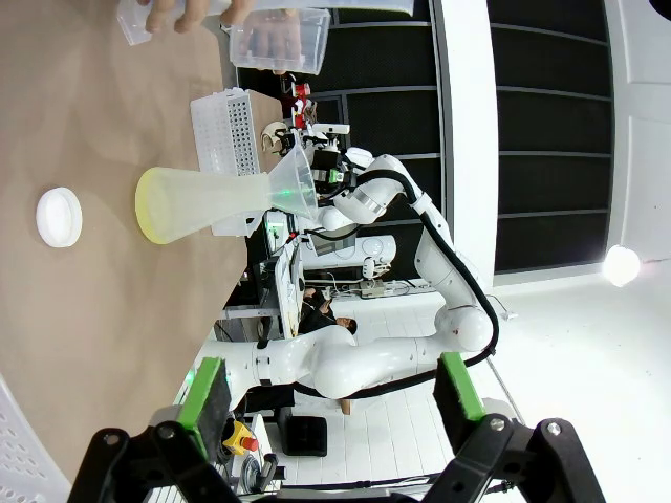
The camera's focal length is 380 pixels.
Question: Judging by depth only, is the flask at (211,198) nearer to the viewer than the point at (460,167)?
Answer: Yes

Question: How far from the camera would you say the point at (650,206) is? Tell me briefly.
Answer: About 3.9 meters from the camera.

Question: Hey, which is nearer the camera, the point at (492,114) or the point at (85,330)? Answer in a sentence.
Answer: It's the point at (85,330).

Question: Determine the distance from the flask at (211,198) to the point at (492,114). Tell me briefly.
Answer: approx 4.5 meters

Question: For this image, is the camera closer to the point at (526,235) or not, when compared with the point at (168,481)?
Answer: No

